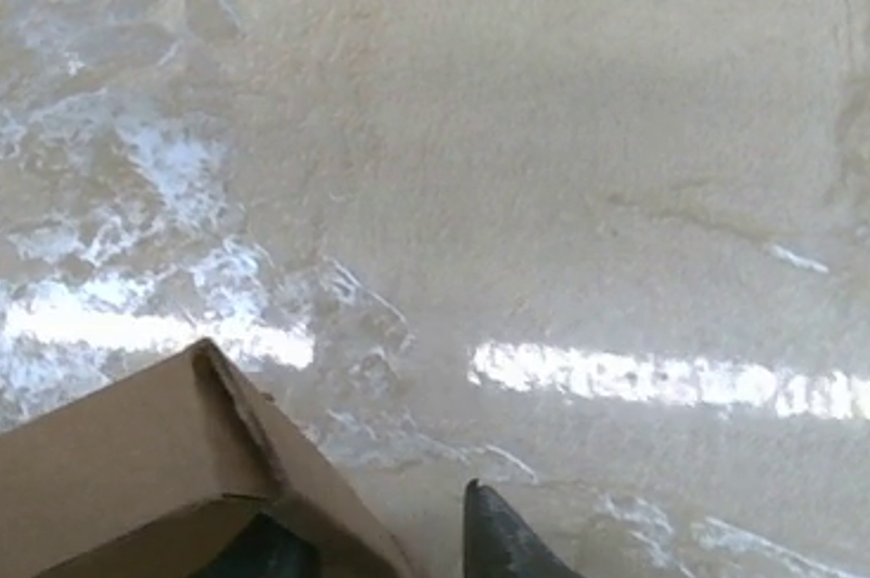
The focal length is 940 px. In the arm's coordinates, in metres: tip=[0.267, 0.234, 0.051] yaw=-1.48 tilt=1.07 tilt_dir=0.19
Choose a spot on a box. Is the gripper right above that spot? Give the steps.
Box: pixel (100, 479)
Spot straight below the gripper: (427, 519)
Error right in the image ≈ -0.026 m
Error up in the image ≈ 0.001 m
Image right, in the arm's axes = (cos(yaw), sin(yaw)) = (cos(-1.48), sin(-1.48)) = (0.091, -0.996)
Image up, in the arm's axes = (-sin(yaw), cos(yaw)) = (0.996, 0.091)
Move = error right × image right + error up × image up = -0.026 × (0.091, -0.996) + 0.001 × (0.996, 0.091) = (-0.001, 0.026) m
New position = tip + move = (0.267, 0.234) + (-0.001, 0.026) = (0.266, 0.260) m
Distance to move = √((-0.001)² + 0.026²) = 0.026 m
Lined up (within 0.02 m)? 0.026 ≥ 0.02, so no
